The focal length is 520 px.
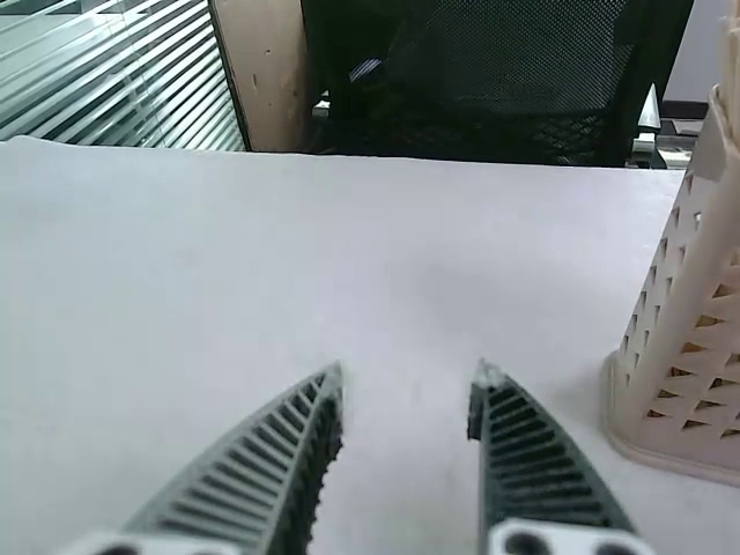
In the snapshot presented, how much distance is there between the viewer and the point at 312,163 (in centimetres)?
43.0

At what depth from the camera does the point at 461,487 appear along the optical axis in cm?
23.6

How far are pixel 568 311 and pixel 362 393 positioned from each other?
0.131 meters

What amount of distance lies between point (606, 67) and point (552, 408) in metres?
0.485

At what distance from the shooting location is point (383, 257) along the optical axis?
0.343 m

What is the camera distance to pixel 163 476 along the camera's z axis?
0.243 metres

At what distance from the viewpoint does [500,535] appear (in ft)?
0.237

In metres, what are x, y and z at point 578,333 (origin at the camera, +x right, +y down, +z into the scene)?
(0.122, 0.034, 0.294)

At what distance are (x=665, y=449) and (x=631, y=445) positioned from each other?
0.014 metres

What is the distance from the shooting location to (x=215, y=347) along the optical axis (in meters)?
0.295

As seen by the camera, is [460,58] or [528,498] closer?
[528,498]

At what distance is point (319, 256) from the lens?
346mm

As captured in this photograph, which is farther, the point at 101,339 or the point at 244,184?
the point at 244,184

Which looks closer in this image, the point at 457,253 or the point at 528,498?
the point at 528,498

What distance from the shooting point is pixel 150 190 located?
1.332 ft

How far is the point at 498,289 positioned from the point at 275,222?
161mm

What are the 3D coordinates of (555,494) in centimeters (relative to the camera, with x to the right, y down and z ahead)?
(3.0, 3.5, 8.2)
